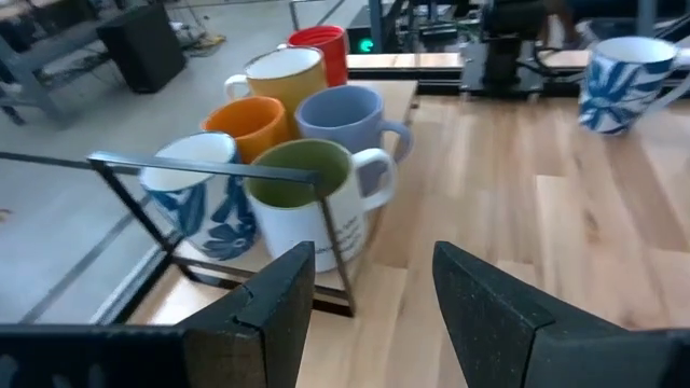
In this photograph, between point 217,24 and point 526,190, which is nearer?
point 526,190

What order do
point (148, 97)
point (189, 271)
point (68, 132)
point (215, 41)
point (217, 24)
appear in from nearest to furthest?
point (189, 271), point (68, 132), point (148, 97), point (215, 41), point (217, 24)

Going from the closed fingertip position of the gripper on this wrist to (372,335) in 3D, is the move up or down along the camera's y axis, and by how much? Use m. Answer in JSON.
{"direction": "down", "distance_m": 0.108}

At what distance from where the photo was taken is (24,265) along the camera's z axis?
167.5cm

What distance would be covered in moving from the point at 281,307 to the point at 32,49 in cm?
397.3

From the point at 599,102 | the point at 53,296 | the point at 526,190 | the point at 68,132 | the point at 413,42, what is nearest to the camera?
the point at 526,190

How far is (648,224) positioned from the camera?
0.363m

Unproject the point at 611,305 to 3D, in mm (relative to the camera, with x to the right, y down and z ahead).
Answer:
(236, 96, 308)

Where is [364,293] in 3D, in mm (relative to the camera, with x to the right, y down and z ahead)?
(18, 97, 353)

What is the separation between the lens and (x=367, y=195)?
36.4 centimetres

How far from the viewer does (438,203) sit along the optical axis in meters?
0.430

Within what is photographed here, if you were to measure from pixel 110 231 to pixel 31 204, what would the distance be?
0.751 meters

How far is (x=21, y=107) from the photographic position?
318.0 centimetres

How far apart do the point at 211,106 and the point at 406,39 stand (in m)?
1.574

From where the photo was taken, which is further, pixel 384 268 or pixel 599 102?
pixel 599 102

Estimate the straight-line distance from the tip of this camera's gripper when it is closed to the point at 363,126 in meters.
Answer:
0.239

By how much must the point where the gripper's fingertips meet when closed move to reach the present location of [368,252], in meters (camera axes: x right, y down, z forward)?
(0.013, 0.042, 0.280)

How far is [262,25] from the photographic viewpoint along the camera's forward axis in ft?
13.563

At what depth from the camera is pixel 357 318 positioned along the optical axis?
0.335m

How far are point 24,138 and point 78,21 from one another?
1.258 m

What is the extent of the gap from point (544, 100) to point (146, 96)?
3.361 metres

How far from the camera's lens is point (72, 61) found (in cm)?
330.3

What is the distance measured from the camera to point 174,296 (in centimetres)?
38.2

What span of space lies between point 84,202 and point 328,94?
2219 mm

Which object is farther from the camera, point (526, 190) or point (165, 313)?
point (526, 190)

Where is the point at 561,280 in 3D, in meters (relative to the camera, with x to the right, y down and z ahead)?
(0.205, 0.080, 0.332)

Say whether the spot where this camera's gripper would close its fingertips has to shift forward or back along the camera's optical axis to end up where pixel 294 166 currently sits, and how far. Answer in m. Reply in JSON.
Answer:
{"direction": "forward", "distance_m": 0.220}
